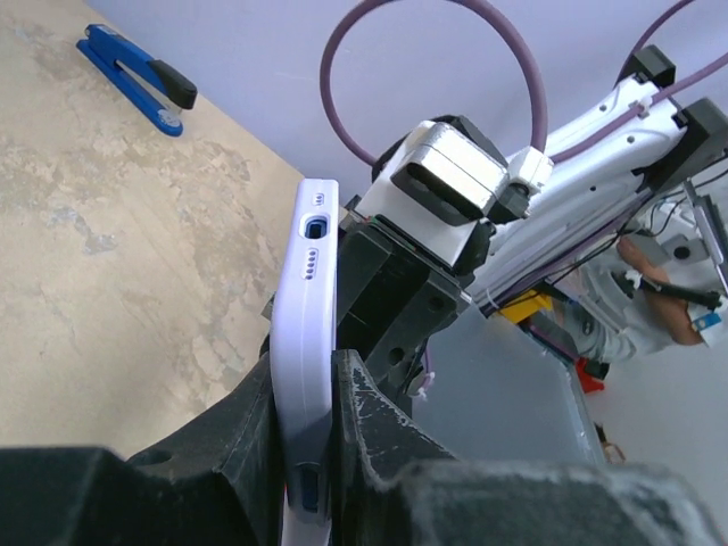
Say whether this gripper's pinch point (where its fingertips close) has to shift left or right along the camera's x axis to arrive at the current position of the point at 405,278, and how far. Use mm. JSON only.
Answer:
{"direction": "right", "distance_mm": 36}

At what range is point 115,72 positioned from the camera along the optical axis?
1.837ft

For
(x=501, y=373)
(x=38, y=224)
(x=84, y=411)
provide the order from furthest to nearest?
1. (x=501, y=373)
2. (x=38, y=224)
3. (x=84, y=411)

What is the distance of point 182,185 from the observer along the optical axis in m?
0.54

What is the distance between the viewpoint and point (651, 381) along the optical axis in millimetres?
2899

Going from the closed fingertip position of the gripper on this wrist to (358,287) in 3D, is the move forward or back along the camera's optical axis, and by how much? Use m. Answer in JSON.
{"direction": "forward", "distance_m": 0.091}

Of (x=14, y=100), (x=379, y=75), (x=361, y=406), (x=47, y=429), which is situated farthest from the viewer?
(x=379, y=75)

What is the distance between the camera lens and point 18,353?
318mm

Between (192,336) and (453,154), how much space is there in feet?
1.01

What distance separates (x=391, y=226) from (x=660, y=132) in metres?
0.28

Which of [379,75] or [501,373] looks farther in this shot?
[501,373]

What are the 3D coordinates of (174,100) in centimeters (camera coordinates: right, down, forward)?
(-21.9, -19.9, 55.4)

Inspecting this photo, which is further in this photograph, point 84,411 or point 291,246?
point 84,411

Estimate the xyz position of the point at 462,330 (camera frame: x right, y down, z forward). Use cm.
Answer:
(15.6, 9.2, 79.1)

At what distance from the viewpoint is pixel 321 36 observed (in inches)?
25.89

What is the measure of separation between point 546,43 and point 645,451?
272.7 cm

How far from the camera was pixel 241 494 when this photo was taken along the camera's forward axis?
63mm

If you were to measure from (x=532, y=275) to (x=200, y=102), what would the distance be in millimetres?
603

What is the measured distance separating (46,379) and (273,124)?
0.52m

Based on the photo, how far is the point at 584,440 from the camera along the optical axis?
85.9cm

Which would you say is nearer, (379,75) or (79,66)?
(79,66)

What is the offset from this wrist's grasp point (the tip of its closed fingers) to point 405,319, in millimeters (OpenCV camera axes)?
(35, -4, 96)

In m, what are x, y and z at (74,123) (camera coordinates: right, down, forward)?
(-0.294, -0.152, 0.480)

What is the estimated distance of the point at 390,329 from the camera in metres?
0.24

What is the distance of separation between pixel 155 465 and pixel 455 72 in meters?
0.69

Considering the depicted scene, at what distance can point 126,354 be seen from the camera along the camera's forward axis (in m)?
0.37

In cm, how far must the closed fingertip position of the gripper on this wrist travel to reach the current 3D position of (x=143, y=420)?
26.5
